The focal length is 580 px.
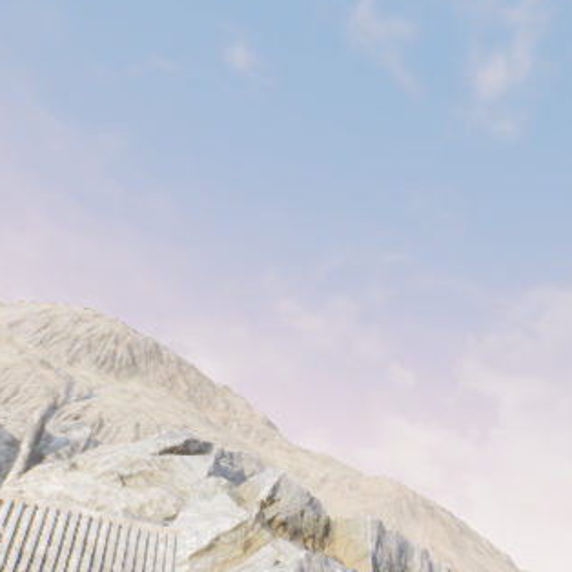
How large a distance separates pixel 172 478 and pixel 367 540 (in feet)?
49.2

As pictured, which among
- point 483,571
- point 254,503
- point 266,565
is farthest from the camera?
point 483,571

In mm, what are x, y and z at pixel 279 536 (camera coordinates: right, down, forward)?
(-289, 14301, 31493)

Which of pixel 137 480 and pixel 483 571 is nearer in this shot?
pixel 137 480

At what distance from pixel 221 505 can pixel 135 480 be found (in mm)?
9534

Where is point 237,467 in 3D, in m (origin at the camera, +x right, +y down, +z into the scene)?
(-4.07, 16.24, 50.27)

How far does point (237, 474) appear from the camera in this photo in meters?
46.8

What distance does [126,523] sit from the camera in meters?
11.1

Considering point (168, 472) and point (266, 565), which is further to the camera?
point (168, 472)

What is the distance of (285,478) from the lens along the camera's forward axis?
33.8 m

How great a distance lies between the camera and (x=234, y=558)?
98.3 ft

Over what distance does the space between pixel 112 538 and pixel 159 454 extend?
34.1m

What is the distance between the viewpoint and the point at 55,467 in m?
40.7

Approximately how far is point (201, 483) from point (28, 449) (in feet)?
43.7

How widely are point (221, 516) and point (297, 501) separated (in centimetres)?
463

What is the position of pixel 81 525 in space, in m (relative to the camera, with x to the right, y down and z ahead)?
(-3.75, 4.51, 10.72)

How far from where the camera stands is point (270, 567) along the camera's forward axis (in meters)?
24.0

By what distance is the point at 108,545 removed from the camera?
10.6 metres

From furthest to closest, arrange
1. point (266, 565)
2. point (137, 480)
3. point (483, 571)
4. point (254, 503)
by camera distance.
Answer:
point (483, 571) → point (137, 480) → point (254, 503) → point (266, 565)

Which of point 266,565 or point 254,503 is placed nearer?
point 266,565

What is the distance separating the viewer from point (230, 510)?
32.2 meters

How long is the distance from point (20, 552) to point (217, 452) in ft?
133

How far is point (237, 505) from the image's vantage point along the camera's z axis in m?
32.5
